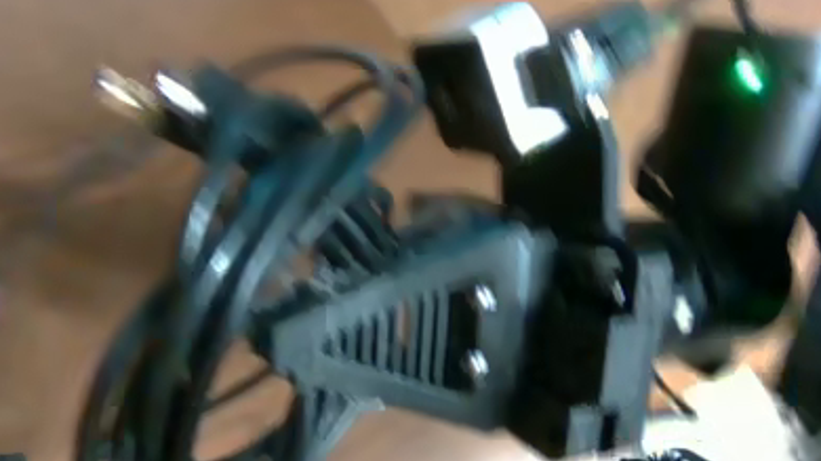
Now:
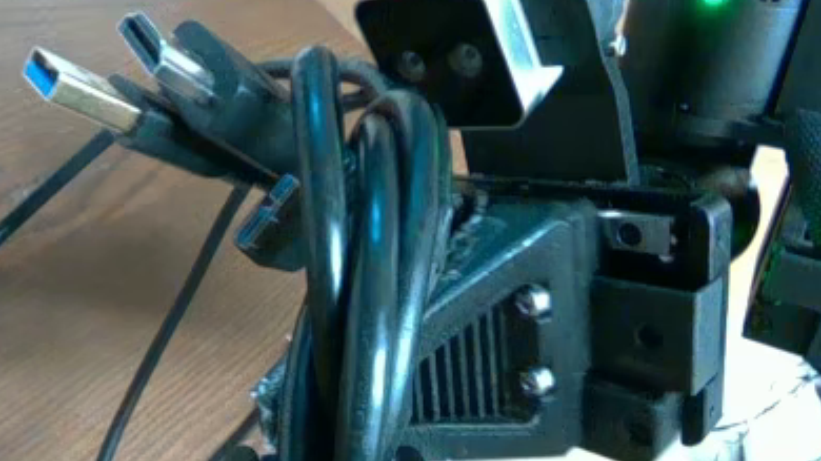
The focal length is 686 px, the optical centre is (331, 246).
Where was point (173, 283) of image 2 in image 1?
hidden
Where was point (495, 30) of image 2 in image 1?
moved
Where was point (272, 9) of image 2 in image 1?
[331, 10]
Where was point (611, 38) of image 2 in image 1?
moved
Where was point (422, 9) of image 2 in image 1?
moved
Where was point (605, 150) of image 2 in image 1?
moved
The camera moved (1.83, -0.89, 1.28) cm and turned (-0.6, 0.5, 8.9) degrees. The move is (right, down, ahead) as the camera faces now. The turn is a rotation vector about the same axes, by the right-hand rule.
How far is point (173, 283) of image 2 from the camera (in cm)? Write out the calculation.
Same point in image 1: hidden, so can't triangulate
Estimated depth: about 48.7 cm
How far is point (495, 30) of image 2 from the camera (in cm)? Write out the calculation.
Same point in image 1: it moved, so can't triangulate
Estimated depth: about 16.3 cm
